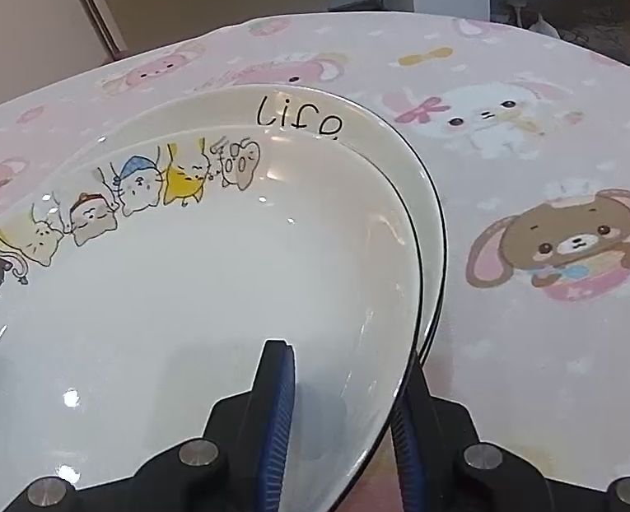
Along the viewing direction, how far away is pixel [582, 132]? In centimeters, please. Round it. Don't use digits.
Twenty-three centimetres
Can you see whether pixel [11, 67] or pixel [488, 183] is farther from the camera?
Pixel [11, 67]
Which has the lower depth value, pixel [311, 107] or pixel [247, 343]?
Pixel [247, 343]
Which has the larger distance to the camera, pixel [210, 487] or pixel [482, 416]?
Pixel [482, 416]
